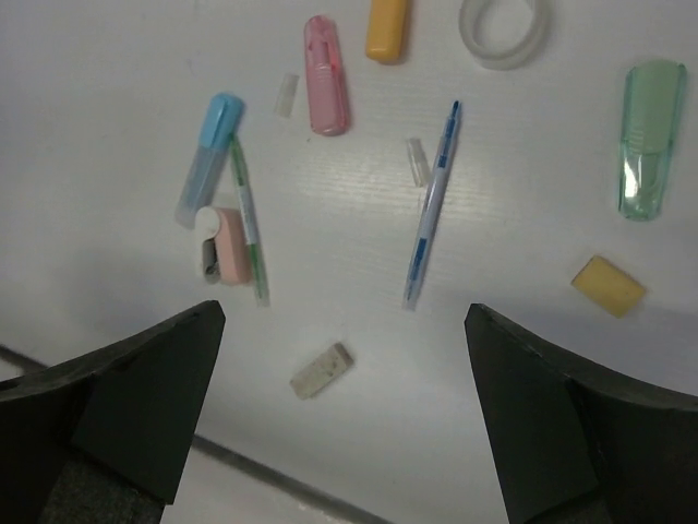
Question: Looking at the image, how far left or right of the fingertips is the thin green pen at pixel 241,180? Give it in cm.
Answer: left: 9.2cm

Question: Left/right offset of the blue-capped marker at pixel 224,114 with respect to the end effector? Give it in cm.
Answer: left: 10.3cm

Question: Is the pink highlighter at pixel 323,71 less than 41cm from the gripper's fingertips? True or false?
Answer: true

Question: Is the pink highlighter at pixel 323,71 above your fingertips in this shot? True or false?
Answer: true

